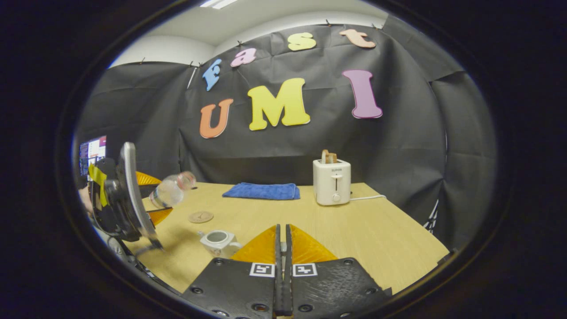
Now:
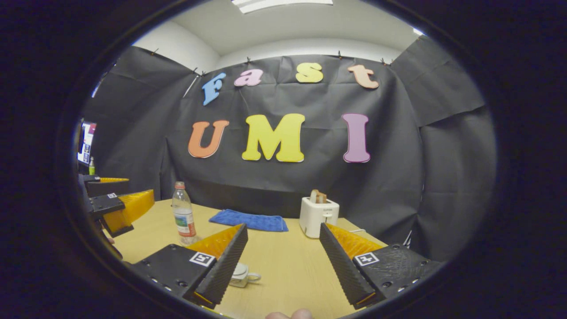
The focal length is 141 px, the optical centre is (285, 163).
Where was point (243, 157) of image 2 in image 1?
[251, 128]
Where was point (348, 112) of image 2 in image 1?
[349, 69]
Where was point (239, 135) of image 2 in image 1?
[244, 109]
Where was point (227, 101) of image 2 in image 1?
[228, 82]
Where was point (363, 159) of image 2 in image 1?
[374, 114]
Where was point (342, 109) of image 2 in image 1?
[342, 68]
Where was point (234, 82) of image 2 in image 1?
[231, 64]
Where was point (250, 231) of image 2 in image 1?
[259, 201]
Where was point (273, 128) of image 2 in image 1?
[275, 95]
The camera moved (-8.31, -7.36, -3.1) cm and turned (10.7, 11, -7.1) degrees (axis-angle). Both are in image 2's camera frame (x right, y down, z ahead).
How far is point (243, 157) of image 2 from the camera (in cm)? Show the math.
Match in image 1: (251, 128)
Lens distortion: too large to triangulate
Depth by eye ≈ 79.0 cm
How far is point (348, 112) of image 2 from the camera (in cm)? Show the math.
Match in image 1: (349, 69)
Lens distortion: too large to triangulate
Depth by eye ≈ 70.4 cm
